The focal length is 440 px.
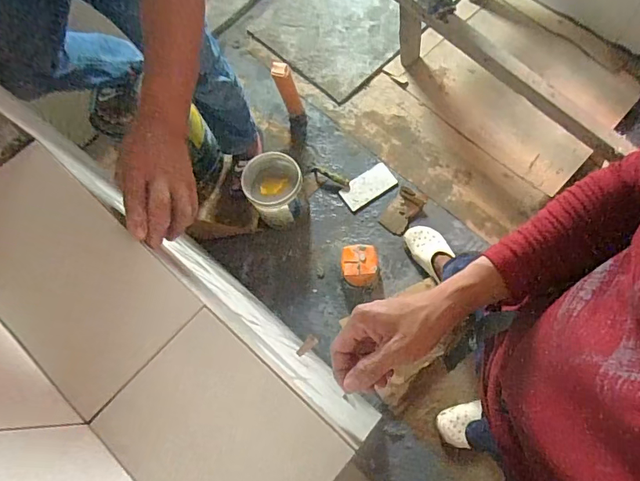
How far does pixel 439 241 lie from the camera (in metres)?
1.344

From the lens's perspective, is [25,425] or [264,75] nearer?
[25,425]

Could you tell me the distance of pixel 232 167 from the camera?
5.451 feet

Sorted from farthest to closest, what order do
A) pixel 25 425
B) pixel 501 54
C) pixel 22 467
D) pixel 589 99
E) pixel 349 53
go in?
pixel 349 53
pixel 589 99
pixel 501 54
pixel 25 425
pixel 22 467

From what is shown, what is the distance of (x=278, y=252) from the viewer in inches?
58.81

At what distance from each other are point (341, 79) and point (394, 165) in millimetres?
426

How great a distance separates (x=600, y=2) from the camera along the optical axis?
1477 mm

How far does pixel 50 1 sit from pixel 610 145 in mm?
1308

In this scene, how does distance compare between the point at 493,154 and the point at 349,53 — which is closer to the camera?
the point at 493,154

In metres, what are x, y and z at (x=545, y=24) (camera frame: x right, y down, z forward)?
(0.868, -0.825, 1.597)

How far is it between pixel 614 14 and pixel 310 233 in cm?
134.3

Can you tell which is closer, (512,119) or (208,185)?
(512,119)

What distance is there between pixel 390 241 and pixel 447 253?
0.651 feet

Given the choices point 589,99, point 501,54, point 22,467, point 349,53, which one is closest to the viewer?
point 22,467

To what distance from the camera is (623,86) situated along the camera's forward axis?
1.450m

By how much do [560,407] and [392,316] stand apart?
15.8 centimetres

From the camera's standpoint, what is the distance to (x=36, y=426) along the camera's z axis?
386 millimetres

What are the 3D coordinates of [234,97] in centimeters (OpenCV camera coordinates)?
(-23.1, -40.5, 129.7)

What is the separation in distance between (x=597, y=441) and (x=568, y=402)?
0.038m

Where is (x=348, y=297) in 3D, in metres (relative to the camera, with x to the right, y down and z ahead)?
(0.099, 0.179, 1.390)

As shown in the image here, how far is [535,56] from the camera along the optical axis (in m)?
1.577

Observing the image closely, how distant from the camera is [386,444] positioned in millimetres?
1264

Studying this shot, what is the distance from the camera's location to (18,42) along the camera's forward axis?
103.5 centimetres
